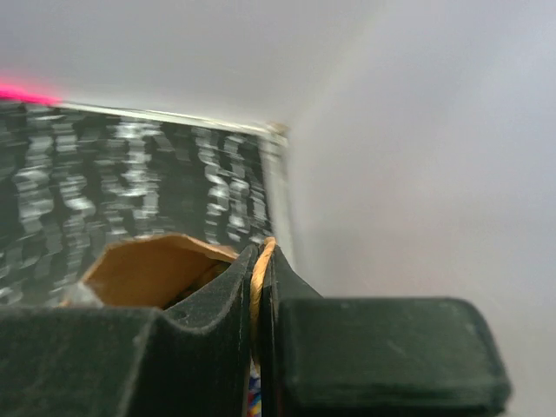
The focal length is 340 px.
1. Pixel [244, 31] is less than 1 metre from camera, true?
Yes
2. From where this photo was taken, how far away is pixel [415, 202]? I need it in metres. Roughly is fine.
About 0.42 metres
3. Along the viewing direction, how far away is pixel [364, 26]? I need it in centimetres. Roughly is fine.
About 52 centimetres
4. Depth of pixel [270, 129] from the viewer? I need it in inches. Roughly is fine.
About 29 inches
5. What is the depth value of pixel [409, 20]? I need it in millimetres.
About 444 millimetres
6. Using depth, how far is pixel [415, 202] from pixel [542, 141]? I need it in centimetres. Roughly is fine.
About 14 centimetres
